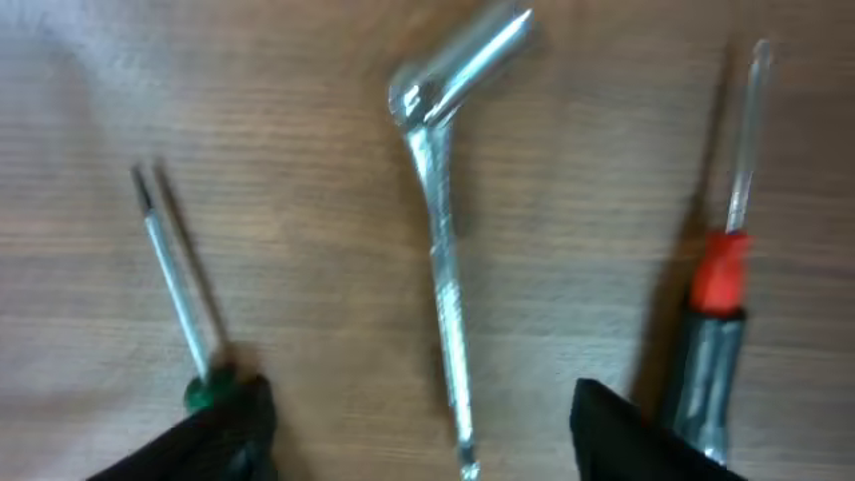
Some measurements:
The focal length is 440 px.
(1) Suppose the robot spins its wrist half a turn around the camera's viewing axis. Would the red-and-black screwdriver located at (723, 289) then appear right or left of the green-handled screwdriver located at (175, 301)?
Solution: left
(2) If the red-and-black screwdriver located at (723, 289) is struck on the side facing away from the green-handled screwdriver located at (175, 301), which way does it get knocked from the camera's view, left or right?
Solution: left
